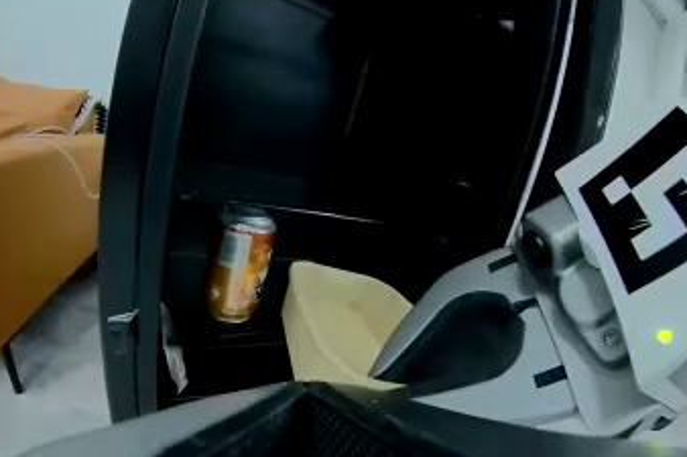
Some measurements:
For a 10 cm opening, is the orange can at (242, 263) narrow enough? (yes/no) yes
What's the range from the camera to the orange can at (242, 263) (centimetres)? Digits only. 29.4
